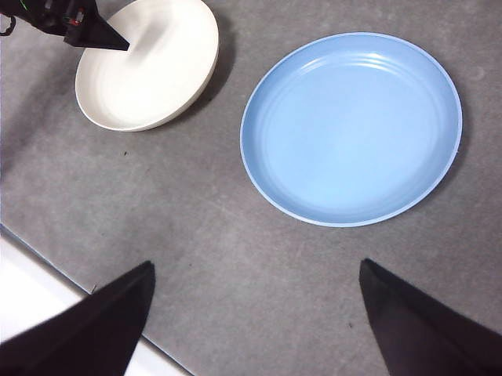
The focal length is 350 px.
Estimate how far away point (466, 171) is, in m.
0.31
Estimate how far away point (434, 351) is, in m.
0.08
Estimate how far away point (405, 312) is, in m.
0.09
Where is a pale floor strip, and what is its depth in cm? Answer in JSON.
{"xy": [31, 298], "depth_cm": 39.7}
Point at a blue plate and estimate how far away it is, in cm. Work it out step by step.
Position in the image: (352, 129)
Edge pixels: (240, 129), (461, 129)
Size in the image = 461 - 240 = 221 px
Real size ≈ 19.9 cm
Depth = focal length * real size / size in the image = 350 * 19.9 / 221 = 31.5 cm
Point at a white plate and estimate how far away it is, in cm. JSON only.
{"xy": [149, 67], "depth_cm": 45.9}
